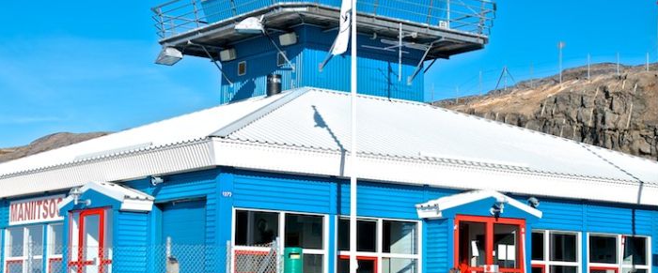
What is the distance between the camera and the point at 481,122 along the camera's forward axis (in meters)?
35.3

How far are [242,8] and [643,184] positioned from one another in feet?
41.2

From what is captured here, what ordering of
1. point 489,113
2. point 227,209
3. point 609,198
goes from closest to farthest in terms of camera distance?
1. point 227,209
2. point 609,198
3. point 489,113

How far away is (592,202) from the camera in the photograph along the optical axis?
30.3 metres

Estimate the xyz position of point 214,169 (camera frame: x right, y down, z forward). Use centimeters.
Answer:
(-241, 69, 2468)

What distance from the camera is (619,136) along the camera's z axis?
178ft

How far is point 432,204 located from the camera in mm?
27224

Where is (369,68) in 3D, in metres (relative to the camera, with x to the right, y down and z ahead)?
(1.21, -2.00, 34.49)

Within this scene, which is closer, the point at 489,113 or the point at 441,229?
the point at 441,229

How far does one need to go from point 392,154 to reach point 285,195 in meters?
2.97

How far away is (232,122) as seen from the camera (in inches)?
1093

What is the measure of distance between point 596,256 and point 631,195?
1.86 metres

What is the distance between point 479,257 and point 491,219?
131 cm

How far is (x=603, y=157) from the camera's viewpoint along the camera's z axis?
34448 millimetres

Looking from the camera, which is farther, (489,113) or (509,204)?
(489,113)

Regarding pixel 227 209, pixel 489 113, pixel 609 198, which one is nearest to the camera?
pixel 227 209

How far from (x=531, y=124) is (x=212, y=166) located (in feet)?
128

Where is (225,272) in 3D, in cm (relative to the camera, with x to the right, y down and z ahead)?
(-214, 281, 2411)

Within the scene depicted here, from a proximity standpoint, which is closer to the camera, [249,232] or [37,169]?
[249,232]

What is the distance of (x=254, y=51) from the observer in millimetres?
35039

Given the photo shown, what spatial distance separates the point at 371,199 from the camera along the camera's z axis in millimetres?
26698

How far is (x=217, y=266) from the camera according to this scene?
24.5 metres

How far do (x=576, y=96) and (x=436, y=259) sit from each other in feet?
111
